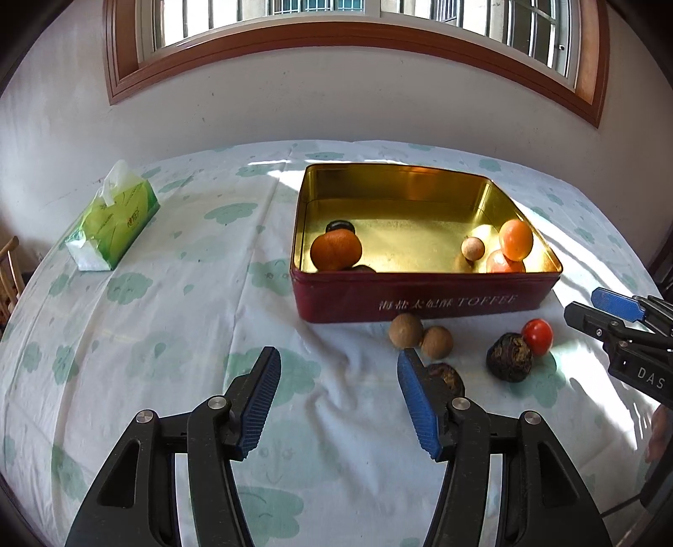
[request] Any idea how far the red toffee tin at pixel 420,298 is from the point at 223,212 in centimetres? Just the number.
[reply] 25.4
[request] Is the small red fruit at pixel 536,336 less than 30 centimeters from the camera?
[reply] yes
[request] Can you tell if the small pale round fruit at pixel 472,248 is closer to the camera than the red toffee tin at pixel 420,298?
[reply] no
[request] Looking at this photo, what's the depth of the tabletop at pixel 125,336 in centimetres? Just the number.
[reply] 17.2
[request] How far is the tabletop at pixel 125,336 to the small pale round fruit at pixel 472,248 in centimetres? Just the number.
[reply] 33.6
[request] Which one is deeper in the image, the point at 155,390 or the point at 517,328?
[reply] point at 517,328
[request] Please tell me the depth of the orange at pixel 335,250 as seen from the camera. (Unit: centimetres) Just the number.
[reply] 19.7
